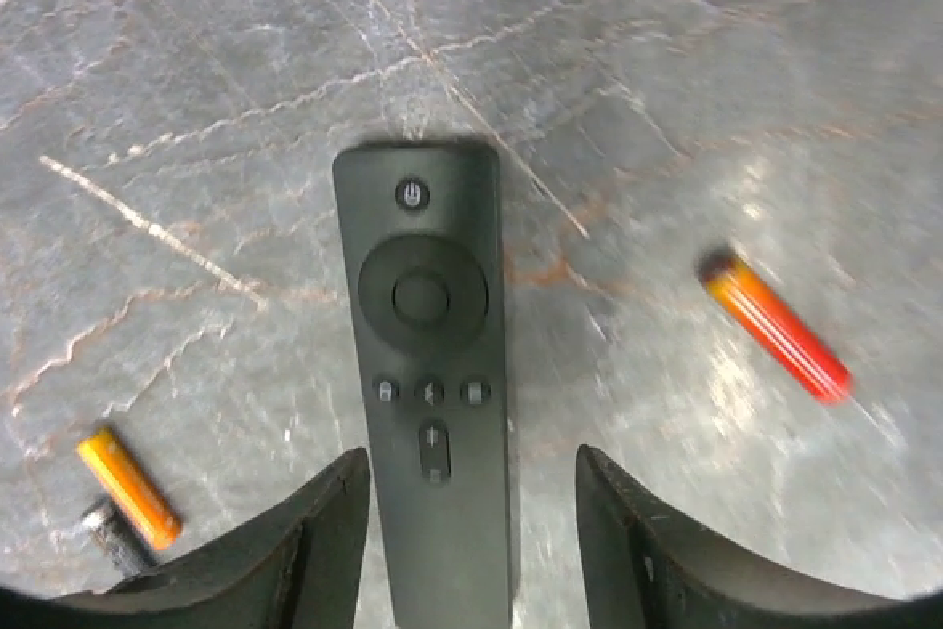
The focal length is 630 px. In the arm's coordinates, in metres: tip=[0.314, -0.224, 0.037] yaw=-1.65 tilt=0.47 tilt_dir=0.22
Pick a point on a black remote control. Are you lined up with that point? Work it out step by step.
Black remote control: pixel (429, 384)
Going straight down, the gripper lands at: (483, 428)
Error right in the image ≈ -0.013 m
Error up in the image ≈ 0.012 m
Image right, in the arm's axes = (cos(yaw), sin(yaw)) = (cos(-1.65), sin(-1.65)) = (-0.079, -0.997)
Image up, in the arm's axes = (-sin(yaw), cos(yaw)) = (0.997, -0.079)
Move = error right * image right + error up * image up = -0.013 * (-0.079, -0.997) + 0.012 * (0.997, -0.079) = (0.013, 0.012) m
Goal = tip + move = (0.314, -0.224) + (0.013, 0.012) = (0.327, -0.212) m
Length of the move = sqrt(0.013^2 + 0.012^2) = 0.018 m
Lined up (within 0.02 m)? 0.018 < 0.02, so yes
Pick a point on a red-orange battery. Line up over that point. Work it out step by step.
Red-orange battery: pixel (775, 326)
Going straight down, the gripper lands at: (483, 428)
Error right in the image ≈ 0.070 m
Error up in the image ≈ 0.031 m
Image right, in the arm's axes = (cos(yaw), sin(yaw)) = (cos(-1.65), sin(-1.65)) = (-0.079, -0.997)
Image up, in the arm's axes = (-sin(yaw), cos(yaw)) = (0.997, -0.079)
Move = error right * image right + error up * image up = 0.070 * (-0.079, -0.997) + 0.031 * (0.997, -0.079) = (0.025, -0.072) m
Goal = tip + move = (0.314, -0.224) + (0.025, -0.072) = (0.339, -0.296) m
Length of the move = sqrt(0.025^2 + (-0.072)^2) = 0.076 m
Lined up already (within 0.02 m)? 0.076 >= 0.02, so no
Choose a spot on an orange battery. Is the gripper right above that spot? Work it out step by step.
Orange battery: pixel (130, 486)
Going straight down, the gripper lands at: (483, 428)
Error right in the image ≈ -0.116 m
Error up in the image ≈ -0.034 m
Image right, in the arm's axes = (cos(yaw), sin(yaw)) = (cos(-1.65), sin(-1.65)) = (-0.079, -0.997)
Image up, in the arm's axes = (-sin(yaw), cos(yaw)) = (0.997, -0.079)
Move = error right * image right + error up * image up = -0.116 * (-0.079, -0.997) + (-0.034) * (0.997, -0.079) = (-0.025, 0.118) m
Goal = tip + move = (0.314, -0.224) + (-0.025, 0.118) = (0.289, -0.106) m
Length of the move = sqrt((-0.025)^2 + 0.118^2) = 0.121 m
Lined up (within 0.02 m)? 0.121 >= 0.02, so no
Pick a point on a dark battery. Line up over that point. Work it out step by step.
Dark battery: pixel (111, 533)
Going straight down, the gripper lands at: (483, 428)
Error right in the image ≈ -0.130 m
Error up in the image ≈ -0.055 m
Image right, in the arm's axes = (cos(yaw), sin(yaw)) = (cos(-1.65), sin(-1.65)) = (-0.079, -0.997)
Image up, in the arm's axes = (-sin(yaw), cos(yaw)) = (0.997, -0.079)
Move = error right * image right + error up * image up = -0.130 * (-0.079, -0.997) + (-0.055) * (0.997, -0.079) = (-0.045, 0.134) m
Goal = tip + move = (0.314, -0.224) + (-0.045, 0.134) = (0.269, -0.090) m
Length of the move = sqrt((-0.045)^2 + 0.134^2) = 0.141 m
Lined up already (within 0.02 m)? 0.141 >= 0.02, so no
